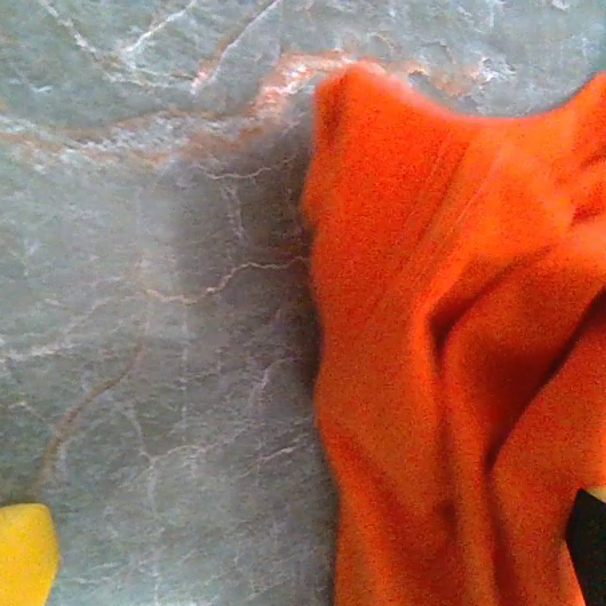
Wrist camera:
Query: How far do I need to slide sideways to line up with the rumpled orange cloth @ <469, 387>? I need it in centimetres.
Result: Should be 3.5cm right.
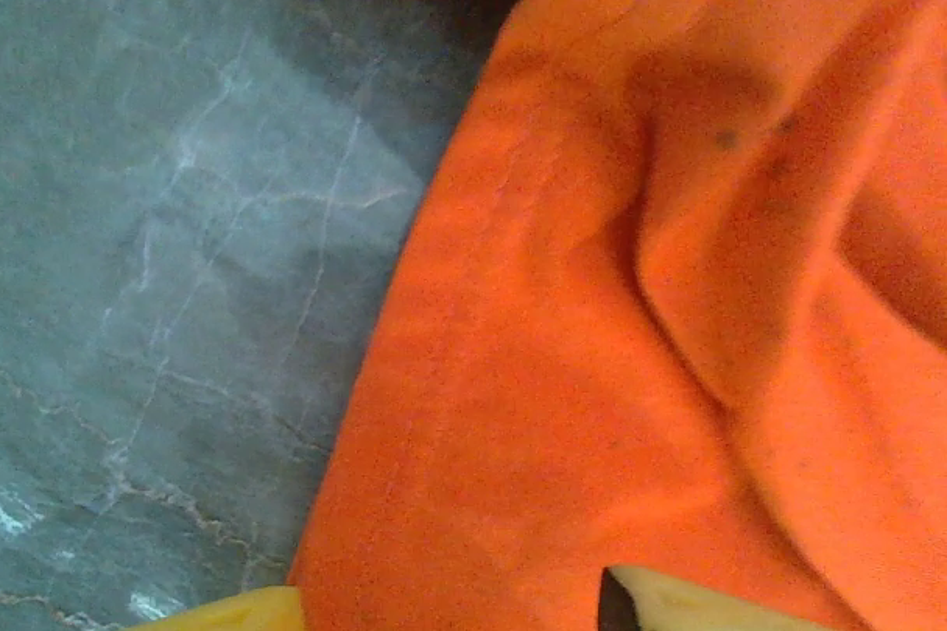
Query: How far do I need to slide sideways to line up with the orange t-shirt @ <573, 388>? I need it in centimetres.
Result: Should be 2.4cm right.
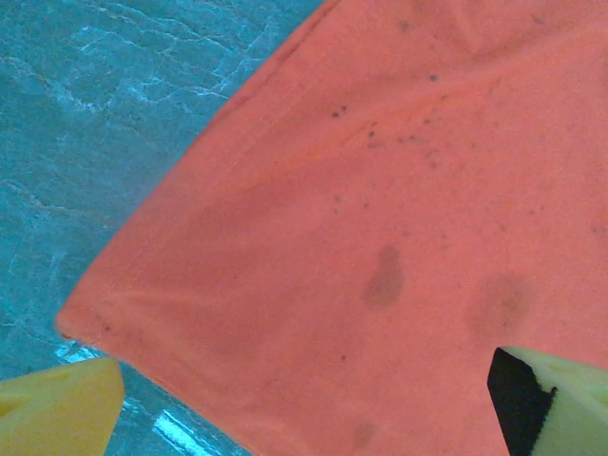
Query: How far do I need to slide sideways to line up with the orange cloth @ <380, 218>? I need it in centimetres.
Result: Should be 3.6cm right.
